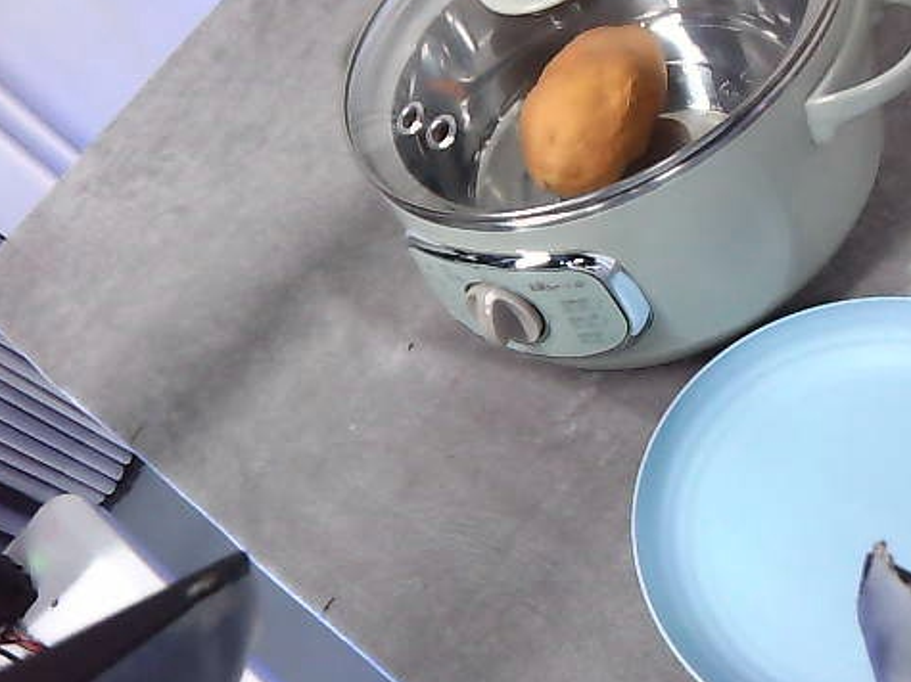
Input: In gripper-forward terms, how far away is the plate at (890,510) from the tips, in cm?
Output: 21.4 cm
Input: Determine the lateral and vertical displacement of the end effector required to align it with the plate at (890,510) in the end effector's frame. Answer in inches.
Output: right: 5.6 in, then down: 4.0 in
